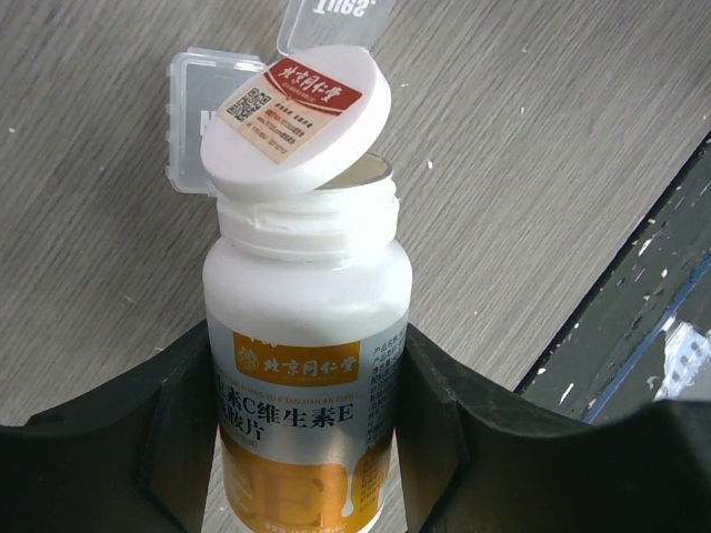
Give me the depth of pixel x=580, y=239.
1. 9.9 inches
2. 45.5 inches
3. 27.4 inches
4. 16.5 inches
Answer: 1.
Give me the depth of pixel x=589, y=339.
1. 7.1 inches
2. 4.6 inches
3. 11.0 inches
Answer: 3.
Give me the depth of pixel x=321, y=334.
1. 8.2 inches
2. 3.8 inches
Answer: 2.
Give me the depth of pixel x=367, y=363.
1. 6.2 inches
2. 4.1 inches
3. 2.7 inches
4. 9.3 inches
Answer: 2.
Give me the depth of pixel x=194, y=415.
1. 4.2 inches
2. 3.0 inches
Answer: 1.
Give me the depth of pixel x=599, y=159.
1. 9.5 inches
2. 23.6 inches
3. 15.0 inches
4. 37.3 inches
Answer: 1.
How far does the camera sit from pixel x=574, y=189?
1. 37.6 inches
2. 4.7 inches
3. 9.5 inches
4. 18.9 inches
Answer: 3.
